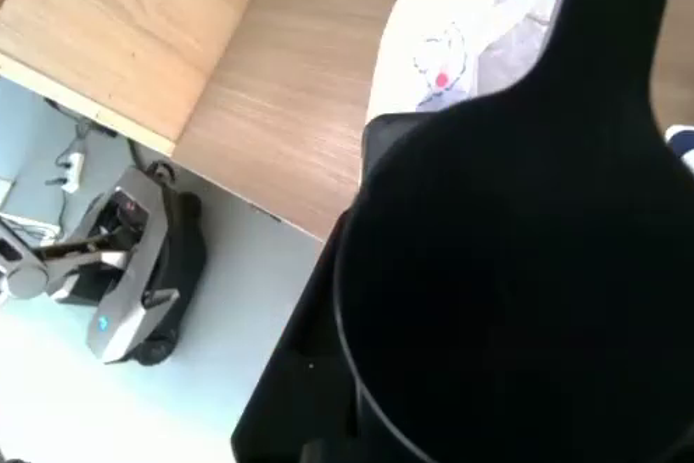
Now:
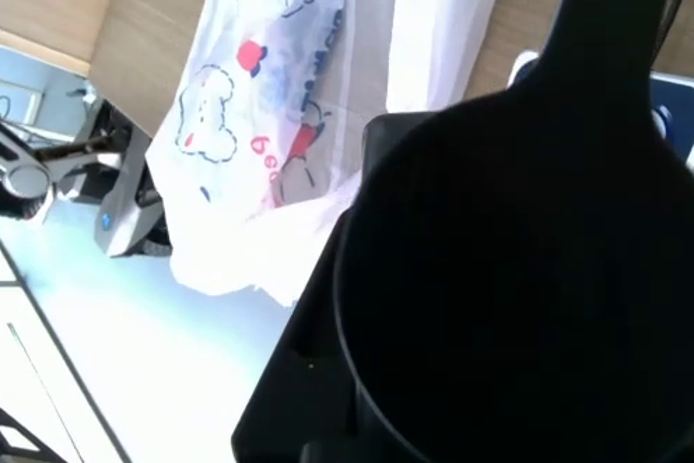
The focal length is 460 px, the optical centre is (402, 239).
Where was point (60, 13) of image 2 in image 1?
[159, 104]
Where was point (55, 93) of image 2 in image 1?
[29, 181]
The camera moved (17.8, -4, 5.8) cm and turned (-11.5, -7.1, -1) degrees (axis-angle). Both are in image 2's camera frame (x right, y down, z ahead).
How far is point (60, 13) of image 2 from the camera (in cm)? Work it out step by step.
Match in image 1: (159, 104)
Lens distortion: small
Without the rotation = (159, 104) rotated by (11.5, 7.1, 1) degrees = (215, 3)
Shift in x = 215 - 60 = 155 px
Pixels from centre = 215 - 402 = -187 px
Depth = (focal length × move right - pixels from centre × move ahead) / shift = (460 × 17.8 - (-187) × 5.8) / 155 = (8188 - (-1084.6)) / 155 = 9272.6 / 155 = 59.8 cm
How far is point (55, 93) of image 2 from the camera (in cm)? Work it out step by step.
Match in image 1: (29, 181)
Lens distortion: small
Without the rotation = (29, 181) rotated by (11.5, 7.1, 1) degrees = (103, 87)
Shift in x = 103 - 55 = 48 px
Pixels from centre = 103 - 402 = -299 px
Depth = (focal length × move right - pixels from centre × move ahead) / shift = (460 × 17.8 - (-299) × 5.8) / 48 = (8188 - (-1734.2)) / 48 = 9922.2 / 48 = 206.7 cm
